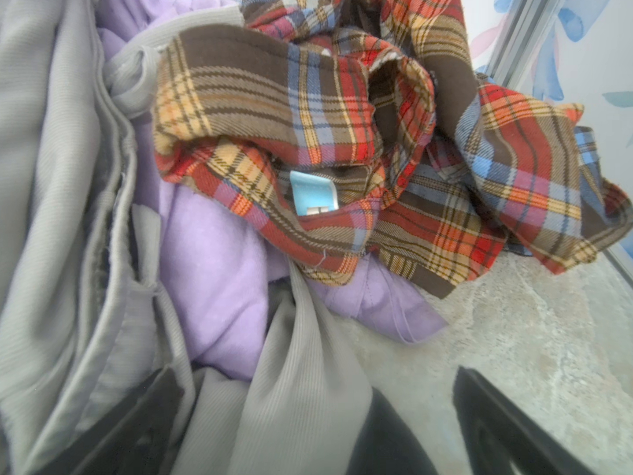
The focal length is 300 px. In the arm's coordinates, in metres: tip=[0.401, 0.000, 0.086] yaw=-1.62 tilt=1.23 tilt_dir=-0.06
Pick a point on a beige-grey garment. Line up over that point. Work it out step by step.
Beige-grey garment: pixel (280, 426)
Spot straight below the gripper: (311, 389)
Error right in the image: about -0.008 m
Error up in the image: about -0.010 m
Image right, in the arm's axes = (cos(yaw), sin(yaw)) = (cos(-1.62), sin(-1.62)) = (-0.049, -0.999)
Image up, in the arm's axes = (-sin(yaw), cos(yaw)) = (0.999, -0.049)
Move = error right * image right + error up * image up = -0.008 * (-0.049, -0.999) + (-0.010) * (0.999, -0.049) = (-0.010, 0.008) m
Goal = tip + move = (0.401, 0.000) + (-0.010, 0.008) = (0.391, 0.008) m
Distance to move = sqrt((-0.010)^2 + 0.008^2) = 0.013 m
Lined up before the move (within 0.02 m)? 0.013 < 0.02, so yes
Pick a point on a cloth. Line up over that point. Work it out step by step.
Cloth: pixel (348, 74)
Spot straight below the gripper: (311, 389)
Error right in the image: about 0.017 m
Error up in the image: about 0.119 m
Image right, in the arm's axes = (cos(yaw), sin(yaw)) = (cos(-1.62), sin(-1.62)) = (-0.049, -0.999)
Image up, in the arm's axes = (-sin(yaw), cos(yaw)) = (0.999, -0.049)
Move = error right * image right + error up * image up = 0.017 * (-0.049, -0.999) + 0.119 * (0.999, -0.049) = (0.118, -0.023) m
Goal = tip + move = (0.401, 0.000) + (0.118, -0.023) = (0.519, -0.023) m
Distance to move = sqrt(0.118^2 + (-0.023)^2) = 0.120 m
Lined up before the move (within 0.02 m)? 0.120 >= 0.02, so no
